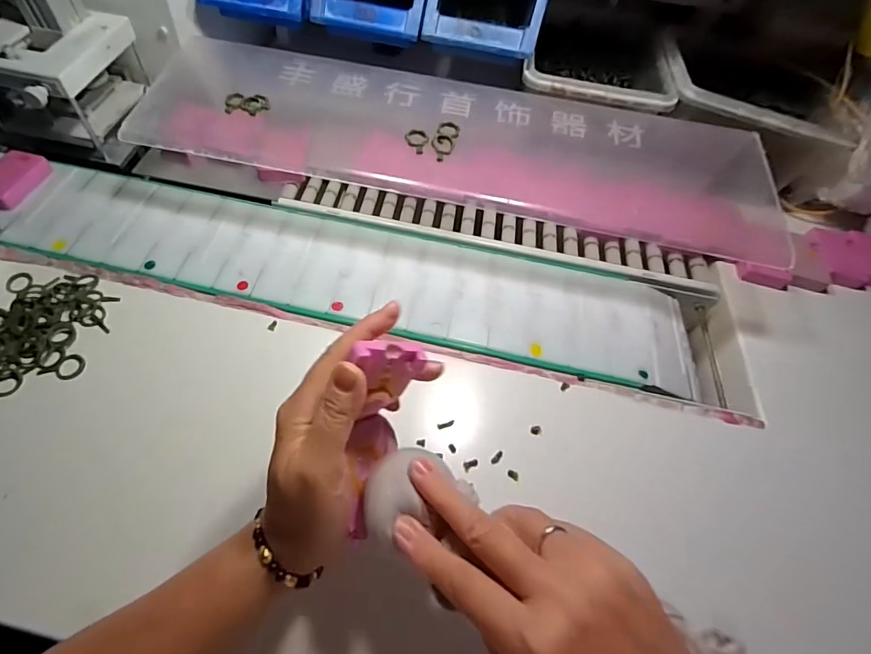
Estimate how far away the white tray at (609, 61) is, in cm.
54.5
